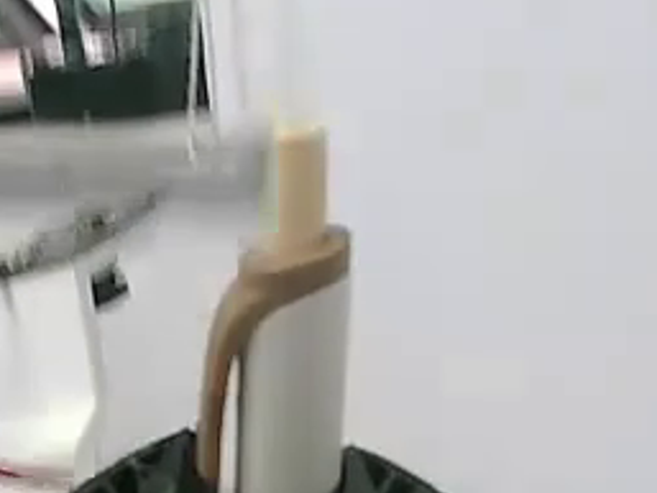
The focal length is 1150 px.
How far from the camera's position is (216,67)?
76.3 cm

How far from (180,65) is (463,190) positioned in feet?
0.81

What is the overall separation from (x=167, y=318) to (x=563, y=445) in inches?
13.36

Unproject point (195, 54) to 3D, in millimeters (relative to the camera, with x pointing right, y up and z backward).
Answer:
(-91, 131, -787)

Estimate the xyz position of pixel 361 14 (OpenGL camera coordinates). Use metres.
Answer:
(0.020, 0.138, -0.680)

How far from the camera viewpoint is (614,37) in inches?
22.64

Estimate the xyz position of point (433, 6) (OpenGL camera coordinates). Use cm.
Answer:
(5.9, 13.5, -64.5)

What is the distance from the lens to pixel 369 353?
0.74 metres

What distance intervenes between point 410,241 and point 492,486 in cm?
15.7

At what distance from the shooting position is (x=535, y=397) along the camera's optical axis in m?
0.66

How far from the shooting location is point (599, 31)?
58.0 cm

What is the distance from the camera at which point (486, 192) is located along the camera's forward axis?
64.9 centimetres

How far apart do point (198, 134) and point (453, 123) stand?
0.619ft

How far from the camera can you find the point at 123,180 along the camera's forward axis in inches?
34.56

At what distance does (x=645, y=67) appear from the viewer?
1.859 ft

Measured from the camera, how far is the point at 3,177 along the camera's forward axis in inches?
39.63

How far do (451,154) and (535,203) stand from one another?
2.38 inches
